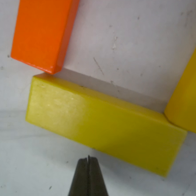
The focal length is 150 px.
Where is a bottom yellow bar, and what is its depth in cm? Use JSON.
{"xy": [103, 126], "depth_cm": 8.5}
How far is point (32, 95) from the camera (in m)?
0.09
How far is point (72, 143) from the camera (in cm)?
10.9
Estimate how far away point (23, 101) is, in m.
0.11
